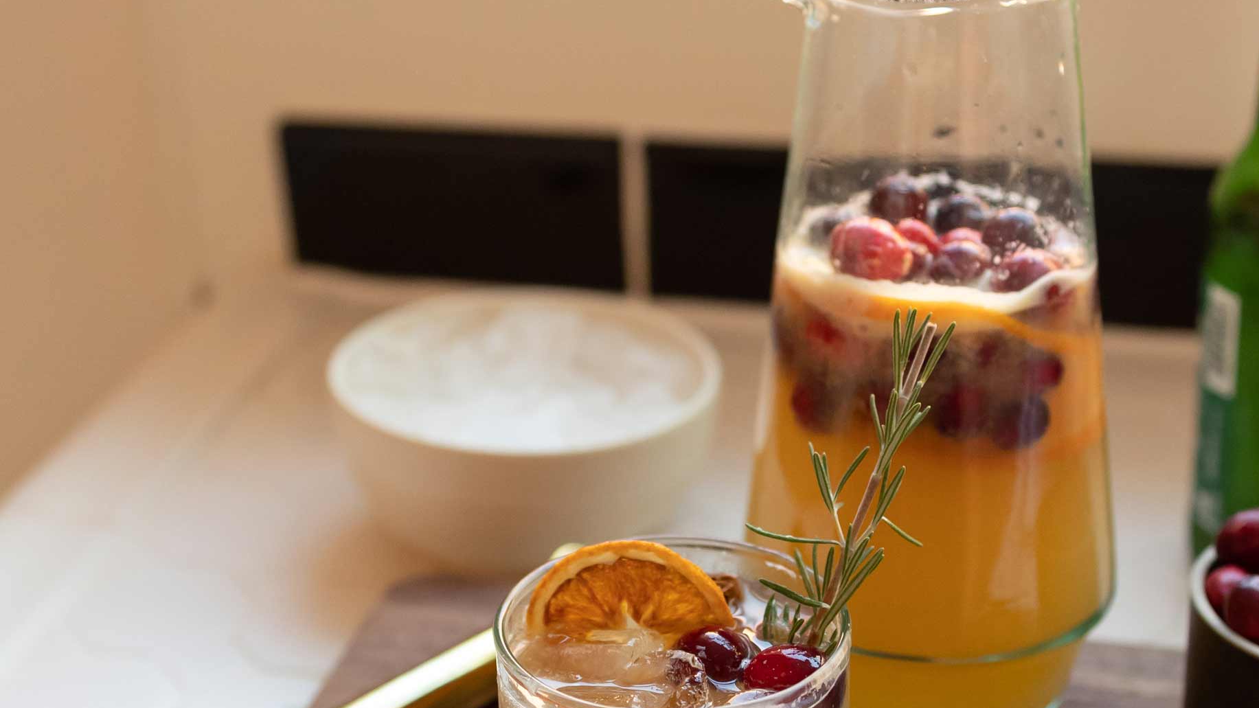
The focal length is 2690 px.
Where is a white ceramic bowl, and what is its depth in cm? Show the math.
Position in the image: (524, 421)
Edge pixels: (341, 432), (713, 410)
Size in pixels = sqrt((713 - 341)^2 + (432 - 410)^2) = 373 px
Physical size: about 12.6 cm
Distance from the camera = focal length * physical size / size in pixels = 2690 * 12.6 / 373 = 90.9 cm
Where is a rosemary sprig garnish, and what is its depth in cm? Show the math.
Position in the image: (872, 508)
Edge pixels: (793, 641), (933, 326)
Size in pixels = sqrt((933 - 793)^2 + (641 - 326)^2) = 345 px
Physical size: about 8.8 cm
Distance from the camera = focal length * physical size / size in pixels = 2690 * 8.8 / 345 = 68.6 cm
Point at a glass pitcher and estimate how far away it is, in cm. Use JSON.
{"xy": [1013, 289], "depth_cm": 70.2}
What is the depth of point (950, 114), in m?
0.710
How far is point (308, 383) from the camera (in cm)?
106.3
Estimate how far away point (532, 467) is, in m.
0.869
